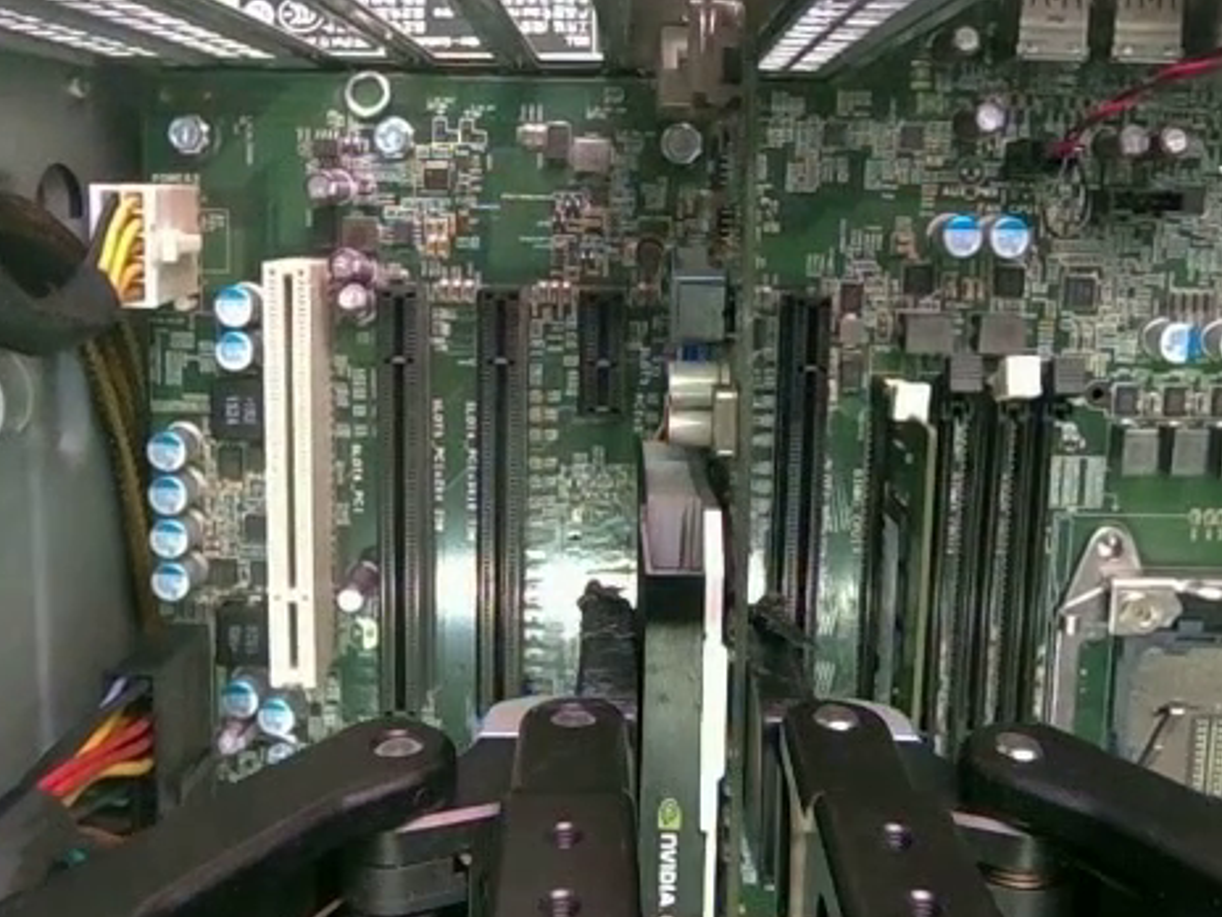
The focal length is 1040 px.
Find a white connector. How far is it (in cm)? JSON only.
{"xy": [296, 285], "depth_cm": 20.0}
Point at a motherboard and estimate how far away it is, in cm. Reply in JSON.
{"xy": [564, 386], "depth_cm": 21.5}
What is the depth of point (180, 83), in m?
0.209
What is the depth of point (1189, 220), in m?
0.212
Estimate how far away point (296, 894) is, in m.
0.086
